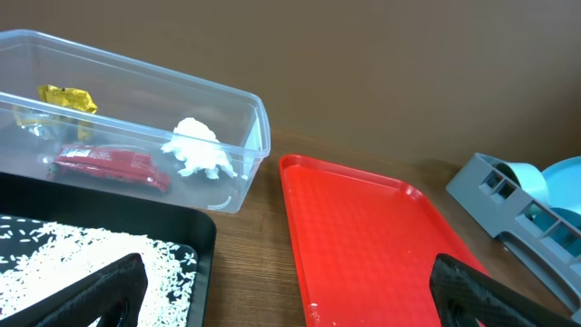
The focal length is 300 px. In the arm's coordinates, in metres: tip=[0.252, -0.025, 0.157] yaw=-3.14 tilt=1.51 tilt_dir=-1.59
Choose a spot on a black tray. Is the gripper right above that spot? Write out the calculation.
Black tray: at (34, 199)
Spot straight below the gripper: below the picture
Offset right in the picture ≈ -0.185 m
Offset up in the picture ≈ 0.140 m
Picture right, in the arm's axes = (cos(yaw), sin(yaw)) = (cos(-3.14), sin(-3.14)) = (-1.000, -0.002)
Picture up, in the arm's axes = (-sin(yaw), cos(yaw)) = (0.002, -1.000)
Move = offset right × picture right + offset up × picture up = -0.185 × (-1.000, -0.002) + 0.140 × (0.002, -1.000) = (0.185, -0.140) m
Goal = tip + move = (0.252, -0.025) + (0.185, -0.140) = (0.437, -0.165) m
Distance to move = √(0.185² + (-0.140)²) = 0.232 m
Lined up (within 0.02 m)? 0.232 ≥ 0.02, so no
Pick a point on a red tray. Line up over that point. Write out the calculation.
Red tray: at (372, 232)
Spot straight below the gripper: below the picture
Offset right in the picture ≈ 0.188 m
Offset up in the picture ≈ 0.262 m
Picture right, in the arm's axes = (cos(yaw), sin(yaw)) = (cos(-3.14), sin(-3.14)) = (-1.000, -0.002)
Picture up, in the arm's axes = (-sin(yaw), cos(yaw)) = (0.002, -1.000)
Move = offset right × picture right + offset up × picture up = 0.188 × (-1.000, -0.002) + 0.262 × (0.002, -1.000) = (-0.187, -0.262) m
Goal = tip + move = (0.252, -0.025) + (-0.187, -0.262) = (0.065, -0.287) m
Distance to move = √((-0.187)² + (-0.262)²) = 0.322 m
Lined up already (within 0.02 m)? 0.322 ≥ 0.02, so no
